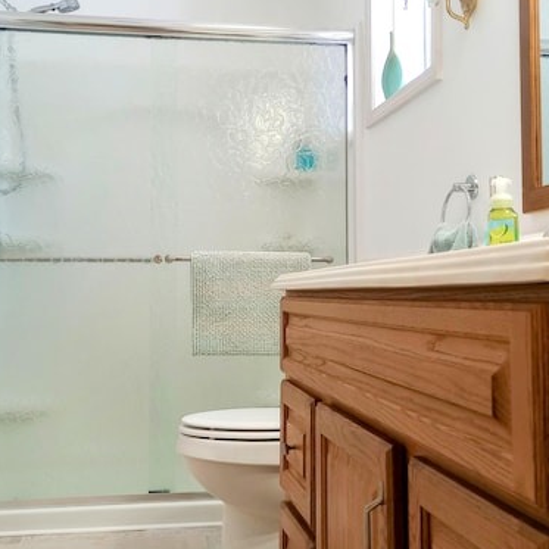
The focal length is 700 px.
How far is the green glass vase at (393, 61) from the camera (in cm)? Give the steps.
Edges: (392, 31), (392, 96)
Physical span: about 21.4 cm
Apparent span = 96 - 31 = 65 px
Depth = focal length * physical span / apparent span = 700 * 21.4 / 65 = 230.5 cm
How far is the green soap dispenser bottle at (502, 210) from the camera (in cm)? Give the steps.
Edges: (502, 176), (501, 244)
Physical span: about 12.6 cm
Apparent span = sqrt((502 - 501)^2 + (244 - 176)^2) = 68 px
Depth = focal length * physical span / apparent span = 700 * 12.6 / 68 = 129.7 cm
